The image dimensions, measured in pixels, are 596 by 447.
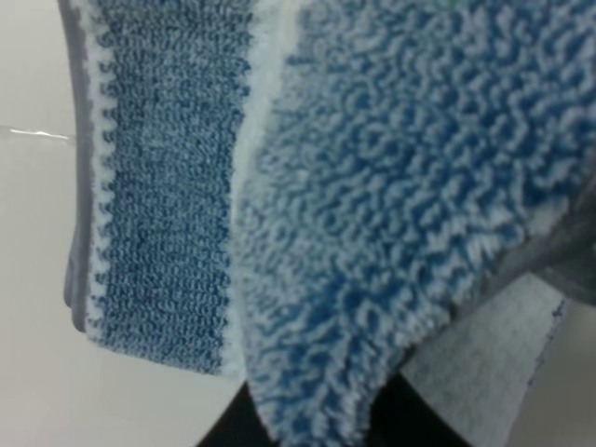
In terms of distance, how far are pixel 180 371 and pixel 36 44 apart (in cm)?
14.3

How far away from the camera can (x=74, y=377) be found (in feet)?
0.83

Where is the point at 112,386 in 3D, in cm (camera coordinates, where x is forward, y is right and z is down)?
(25.4, -8.3, 7.2)

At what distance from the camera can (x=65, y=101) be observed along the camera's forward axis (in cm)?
22.0

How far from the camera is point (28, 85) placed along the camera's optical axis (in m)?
0.22

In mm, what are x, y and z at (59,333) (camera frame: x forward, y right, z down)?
(248, -104, 47)

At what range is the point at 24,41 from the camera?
0.21 m

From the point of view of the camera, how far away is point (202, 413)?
0.25 metres

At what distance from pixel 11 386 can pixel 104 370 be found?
0.04m

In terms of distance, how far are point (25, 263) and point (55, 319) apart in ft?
0.09

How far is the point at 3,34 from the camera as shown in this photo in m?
0.21

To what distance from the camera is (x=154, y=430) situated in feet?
0.85

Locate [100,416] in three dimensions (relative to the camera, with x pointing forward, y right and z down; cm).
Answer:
(25.9, -9.0, 8.7)

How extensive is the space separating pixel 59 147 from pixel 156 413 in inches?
4.84

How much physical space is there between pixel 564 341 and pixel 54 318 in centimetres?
21.5

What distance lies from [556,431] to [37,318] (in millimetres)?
230

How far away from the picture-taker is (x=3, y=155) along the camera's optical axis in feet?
0.76

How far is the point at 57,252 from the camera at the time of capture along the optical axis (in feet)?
0.79
